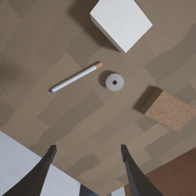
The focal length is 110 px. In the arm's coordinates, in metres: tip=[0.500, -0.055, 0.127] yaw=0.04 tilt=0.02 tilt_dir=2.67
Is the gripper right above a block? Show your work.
Block: pixel (120, 22)
Where the gripper would land: (95, 92)
Error right in the image ≈ 0.046 m
Error up in the image ≈ 0.138 m
Image right, in the arm's axes = (cos(yaw), sin(yaw)) = (cos(0.04), sin(0.04)) = (0.999, 0.040)
Image up, in the arm's axes = (-sin(yaw), cos(yaw)) = (-0.040, 0.999)
Move = error right × image right + error up × image up = 0.046 × (0.999, 0.040) + 0.138 × (-0.040, 0.999) = (0.040, 0.140) m
Target = tip + move = (0.500, -0.055) + (0.040, 0.140) = (0.540, 0.085) m
Length of the move = √(0.040² + 0.140²) = 0.146 m
Lined up (within 0.02 m)? 0.146 ≥ 0.02, so no
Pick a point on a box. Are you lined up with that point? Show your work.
Box: pixel (168, 110)
Where the gripper would land: (95, 92)
Error right in the image ≈ 0.175 m
Error up in the image ≈ -0.037 m
Image right, in the arm's axes = (cos(yaw), sin(yaw)) = (cos(0.04), sin(0.04)) = (0.999, 0.040)
Image up, in the arm's axes = (-sin(yaw), cos(yaw)) = (-0.040, 0.999)
Move = error right × image right + error up × image up = 0.175 × (0.999, 0.040) + (-0.037) × (-0.040, 0.999) = (0.176, -0.030) m
Target = tip + move = (0.500, -0.055) + (0.176, -0.030) = (0.676, -0.085) m
Length of the move = √(0.176² + (-0.030)²) = 0.179 m
Lined up (within 0.02 m)? 0.179 ≥ 0.02, so no
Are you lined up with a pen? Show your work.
Pen: pixel (76, 77)
Where the gripper would land: (95, 92)
Error right in the image ≈ -0.042 m
Error up in the image ≈ 0.040 m
Image right, in the arm's axes = (cos(yaw), sin(yaw)) = (cos(0.04), sin(0.04)) = (0.999, 0.040)
Image up, in the arm's axes = (-sin(yaw), cos(yaw)) = (-0.040, 0.999)
Move = error right × image right + error up × image up = -0.042 × (0.999, 0.040) + 0.040 × (-0.040, 0.999) = (-0.044, 0.038) m
Target = tip + move = (0.500, -0.055) + (-0.044, 0.038) = (0.456, -0.017) m
Length of the move = √((-0.044)² + 0.038²) = 0.058 m
Lined up (within 0.02 m)? 0.058 ≥ 0.02, so no
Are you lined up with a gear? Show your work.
Gear: pixel (116, 84)
Where the gripper would land: (95, 92)
Error right in the image ≈ 0.048 m
Error up in the image ≈ 0.024 m
Image right, in the arm's axes = (cos(yaw), sin(yaw)) = (cos(0.04), sin(0.04)) = (0.999, 0.040)
Image up, in the arm's axes = (-sin(yaw), cos(yaw)) = (-0.040, 0.999)
Move = error right × image right + error up × image up = 0.048 × (0.999, 0.040) + 0.024 × (-0.040, 0.999) = (0.047, 0.026) m
Target = tip + move = (0.500, -0.055) + (0.047, 0.026) = (0.547, -0.029) m
Length of the move = √(0.047² + 0.026²) = 0.054 m
Lined up (within 0.02 m)? 0.054 ≥ 0.02, so no
